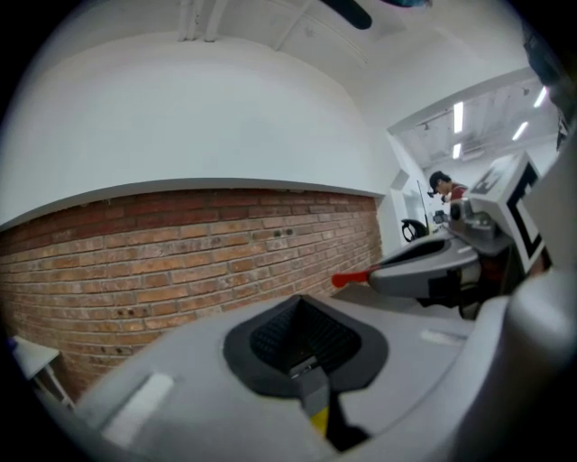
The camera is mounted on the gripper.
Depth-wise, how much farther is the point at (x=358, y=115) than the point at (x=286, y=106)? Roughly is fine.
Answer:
57 centimeters.
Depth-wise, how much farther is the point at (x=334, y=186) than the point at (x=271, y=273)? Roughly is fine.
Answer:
12 centimeters.
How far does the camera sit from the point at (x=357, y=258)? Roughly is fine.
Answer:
96 centimeters.
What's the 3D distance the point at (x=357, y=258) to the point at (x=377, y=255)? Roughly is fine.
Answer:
34 centimeters.
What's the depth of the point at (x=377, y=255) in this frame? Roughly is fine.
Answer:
113 centimeters.
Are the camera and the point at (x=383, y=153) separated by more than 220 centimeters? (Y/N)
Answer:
N.
